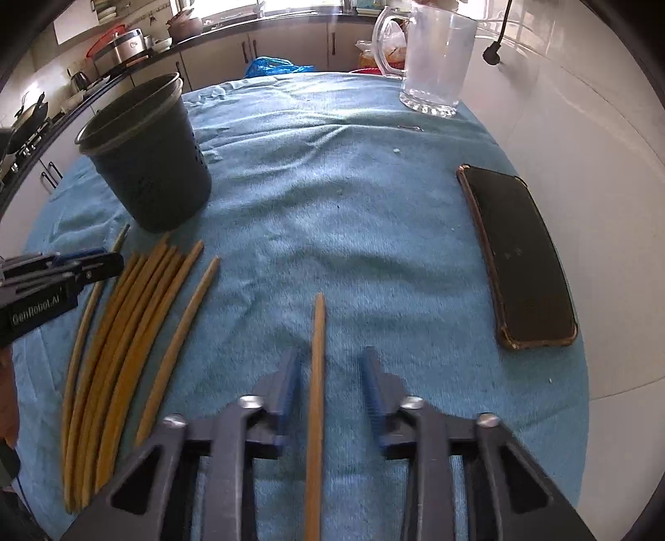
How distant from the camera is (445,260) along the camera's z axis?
15.3cm

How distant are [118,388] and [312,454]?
0.406 ft

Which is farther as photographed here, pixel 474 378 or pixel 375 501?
pixel 474 378

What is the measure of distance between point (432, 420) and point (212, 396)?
0.109 meters

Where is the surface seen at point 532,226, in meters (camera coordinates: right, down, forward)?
(0.170, -0.051, 0.157)

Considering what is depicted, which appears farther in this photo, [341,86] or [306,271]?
[341,86]

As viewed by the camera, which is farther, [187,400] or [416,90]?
[416,90]

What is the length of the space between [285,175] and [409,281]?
0.406ft

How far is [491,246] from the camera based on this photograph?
5.93 inches

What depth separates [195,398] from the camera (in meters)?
0.117

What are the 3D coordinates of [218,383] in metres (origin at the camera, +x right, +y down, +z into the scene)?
(-0.058, 0.051, 0.121)

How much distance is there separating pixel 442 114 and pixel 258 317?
314 millimetres

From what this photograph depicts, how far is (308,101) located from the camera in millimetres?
250

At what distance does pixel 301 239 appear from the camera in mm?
159

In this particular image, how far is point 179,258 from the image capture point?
0.152 metres

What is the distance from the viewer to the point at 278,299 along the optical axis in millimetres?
142

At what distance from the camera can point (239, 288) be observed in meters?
0.145
